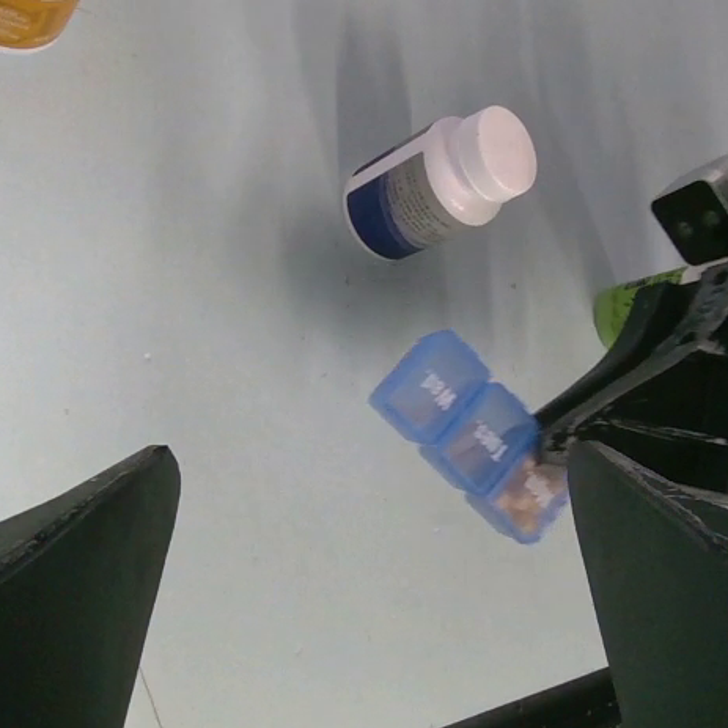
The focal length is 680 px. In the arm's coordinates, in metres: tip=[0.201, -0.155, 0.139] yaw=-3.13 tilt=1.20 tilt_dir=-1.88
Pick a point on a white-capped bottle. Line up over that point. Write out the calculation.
White-capped bottle: pixel (431, 189)
Spot straight below the gripper: (143, 489)
Error right in the image ≈ 0.094 m
Error up in the image ≈ 0.129 m
Image right, in the arm's axes = (cos(yaw), sin(yaw)) = (cos(-3.13), sin(-3.13)) = (-1.000, -0.012)
Image up, in the arm's axes = (-sin(yaw), cos(yaw)) = (0.012, -1.000)
Move = error right × image right + error up × image up = 0.094 × (-1.000, -0.012) + 0.129 × (0.012, -1.000) = (-0.092, -0.130) m
New position = tip + move = (0.201, -0.155) + (-0.092, -0.130) = (0.109, -0.285) m
Distance to move = √((-0.092)² + (-0.130)²) = 0.159 m
Lined up before moving (within 0.02 m)? 0.159 ≥ 0.02, so no
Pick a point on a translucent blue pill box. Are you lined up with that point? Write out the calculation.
Translucent blue pill box: pixel (455, 412)
Spot straight below the gripper: (143, 489)
Error right in the image ≈ 0.087 m
Error up in the image ≈ 0.029 m
Image right, in the arm's axes = (cos(yaw), sin(yaw)) = (cos(-3.13), sin(-3.13)) = (-1.000, -0.012)
Image up, in the arm's axes = (-sin(yaw), cos(yaw)) = (0.012, -1.000)
Move = error right × image right + error up × image up = 0.087 × (-1.000, -0.012) + 0.029 × (0.012, -1.000) = (-0.087, -0.030) m
New position = tip + move = (0.201, -0.155) + (-0.087, -0.030) = (0.114, -0.185) m
Distance to move = √((-0.087)² + (-0.030)²) = 0.092 m
Lined up (within 0.02 m)? 0.092 ≥ 0.02, so no
